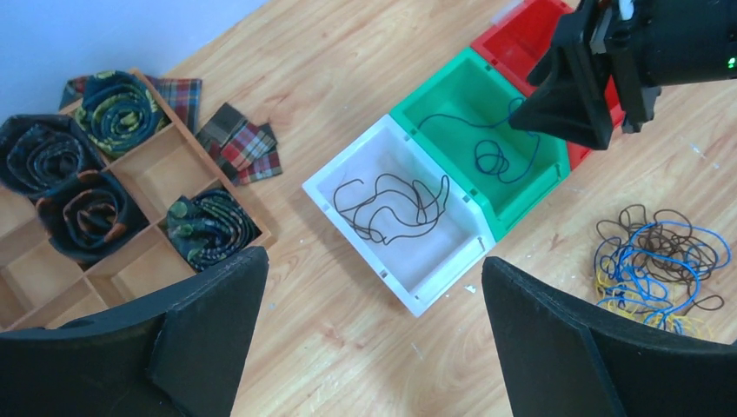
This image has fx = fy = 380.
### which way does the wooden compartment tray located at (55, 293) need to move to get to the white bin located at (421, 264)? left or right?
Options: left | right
right

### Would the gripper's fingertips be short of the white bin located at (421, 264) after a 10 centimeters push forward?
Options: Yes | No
Yes

